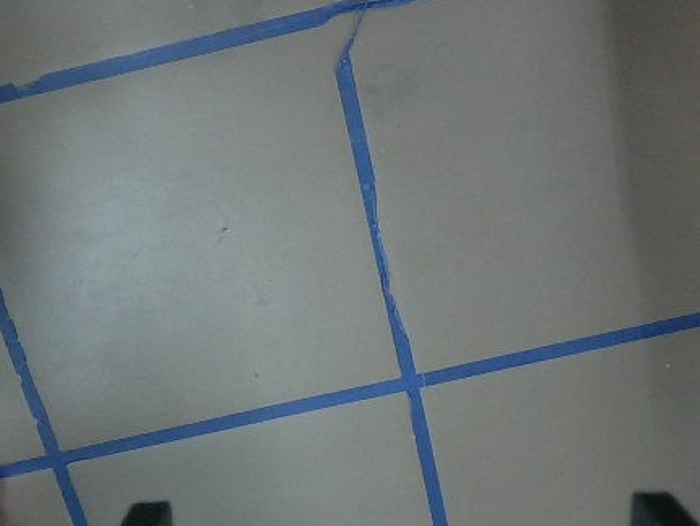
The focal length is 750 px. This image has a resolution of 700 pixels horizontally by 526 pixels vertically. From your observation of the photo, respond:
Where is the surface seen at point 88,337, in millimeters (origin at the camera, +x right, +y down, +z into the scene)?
(-167, 47, 479)

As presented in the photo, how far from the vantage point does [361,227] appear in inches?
18.24

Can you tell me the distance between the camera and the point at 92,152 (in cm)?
44.4

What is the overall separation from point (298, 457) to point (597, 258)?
236 millimetres

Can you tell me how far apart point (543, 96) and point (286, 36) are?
155 mm

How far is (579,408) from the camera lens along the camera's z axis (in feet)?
1.660

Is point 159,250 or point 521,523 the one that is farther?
point 521,523

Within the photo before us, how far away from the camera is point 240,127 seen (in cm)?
44.2

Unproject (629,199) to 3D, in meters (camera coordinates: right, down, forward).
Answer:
(0.172, -0.039, 0.464)

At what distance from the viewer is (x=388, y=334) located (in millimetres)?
485

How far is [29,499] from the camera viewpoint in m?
0.513

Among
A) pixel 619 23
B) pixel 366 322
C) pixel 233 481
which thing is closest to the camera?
pixel 619 23

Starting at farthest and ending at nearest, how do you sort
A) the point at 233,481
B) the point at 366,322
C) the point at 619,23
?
the point at 233,481, the point at 366,322, the point at 619,23

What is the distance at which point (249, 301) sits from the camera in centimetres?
47.5

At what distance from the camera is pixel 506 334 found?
488 mm

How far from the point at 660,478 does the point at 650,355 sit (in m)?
0.094

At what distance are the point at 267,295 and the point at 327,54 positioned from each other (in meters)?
0.153

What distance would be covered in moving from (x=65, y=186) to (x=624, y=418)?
1.282 feet

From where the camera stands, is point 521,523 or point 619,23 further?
point 521,523

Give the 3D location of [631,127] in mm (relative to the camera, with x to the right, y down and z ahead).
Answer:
(168, -82, 450)

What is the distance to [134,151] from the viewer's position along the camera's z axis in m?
0.444

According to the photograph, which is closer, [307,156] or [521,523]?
[307,156]

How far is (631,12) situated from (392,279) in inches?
8.26
